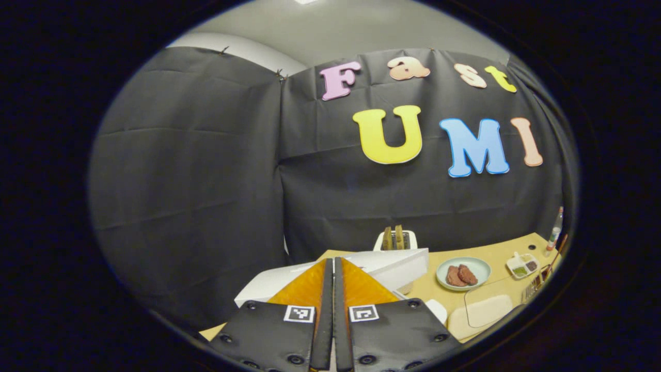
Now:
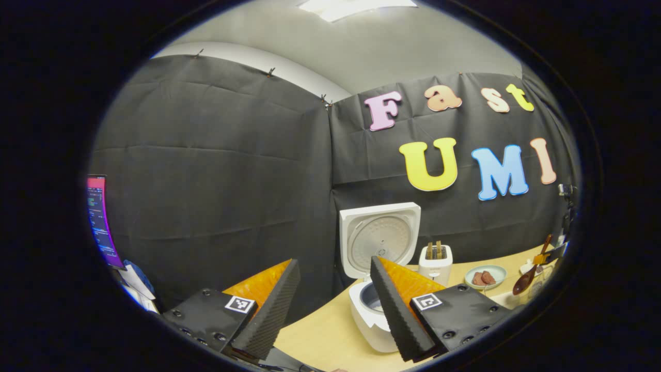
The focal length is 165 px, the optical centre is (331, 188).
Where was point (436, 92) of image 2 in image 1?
[400, 62]
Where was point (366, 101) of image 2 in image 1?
[322, 72]
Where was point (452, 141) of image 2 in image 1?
[416, 109]
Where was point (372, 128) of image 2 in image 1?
[324, 97]
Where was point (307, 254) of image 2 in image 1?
[249, 240]
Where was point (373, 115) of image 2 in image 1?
[327, 85]
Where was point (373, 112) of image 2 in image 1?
[327, 82]
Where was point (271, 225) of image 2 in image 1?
[206, 208]
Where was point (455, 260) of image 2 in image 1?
[422, 249]
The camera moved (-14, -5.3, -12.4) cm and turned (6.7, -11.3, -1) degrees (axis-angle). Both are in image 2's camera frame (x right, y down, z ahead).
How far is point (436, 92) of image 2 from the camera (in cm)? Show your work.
Same point in image 1: (400, 62)
Lens distortion: too large to triangulate
Depth by eye ~ 75.3 cm
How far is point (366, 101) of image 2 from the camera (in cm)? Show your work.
Same point in image 1: (322, 72)
Lens distortion: too large to triangulate
Depth by eye ~ 113.8 cm
